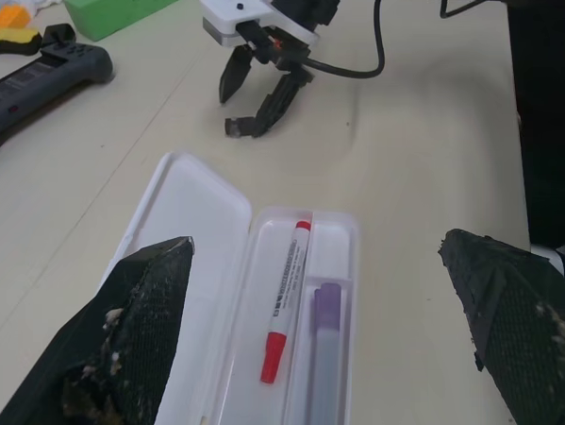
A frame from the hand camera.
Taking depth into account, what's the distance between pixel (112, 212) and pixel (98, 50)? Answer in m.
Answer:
0.240
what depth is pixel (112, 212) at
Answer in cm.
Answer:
37.0
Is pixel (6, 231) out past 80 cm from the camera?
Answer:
No
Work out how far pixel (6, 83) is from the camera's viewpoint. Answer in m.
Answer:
0.441
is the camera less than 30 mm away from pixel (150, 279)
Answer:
No
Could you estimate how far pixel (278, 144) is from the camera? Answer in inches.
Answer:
15.7
